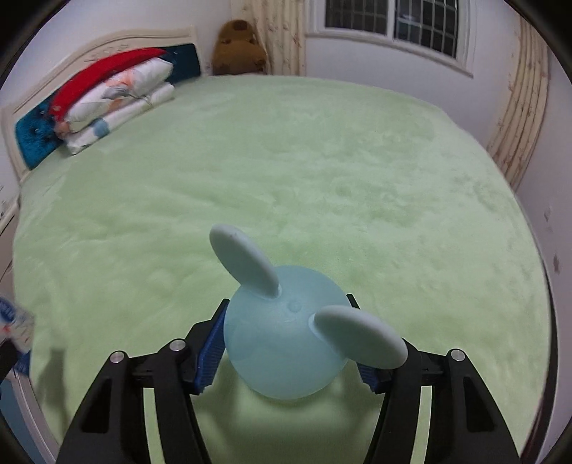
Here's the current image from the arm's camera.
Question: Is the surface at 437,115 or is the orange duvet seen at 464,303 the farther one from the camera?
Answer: No orange duvet in view, so I can't say.

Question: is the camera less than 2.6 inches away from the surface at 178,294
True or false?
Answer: false

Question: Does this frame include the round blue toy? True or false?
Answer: true

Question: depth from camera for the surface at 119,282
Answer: 6.5 inches

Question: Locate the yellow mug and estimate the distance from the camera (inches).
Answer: The camera can't see the yellow mug from here.

